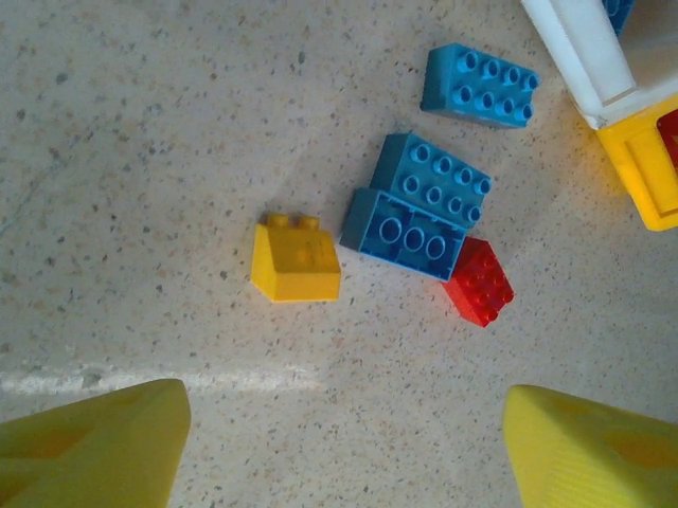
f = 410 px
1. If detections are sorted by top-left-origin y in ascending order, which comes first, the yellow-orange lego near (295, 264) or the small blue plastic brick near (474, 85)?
the small blue plastic brick
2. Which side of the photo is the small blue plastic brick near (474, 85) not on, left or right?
left
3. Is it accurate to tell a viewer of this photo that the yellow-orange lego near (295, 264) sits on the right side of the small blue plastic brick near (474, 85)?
no
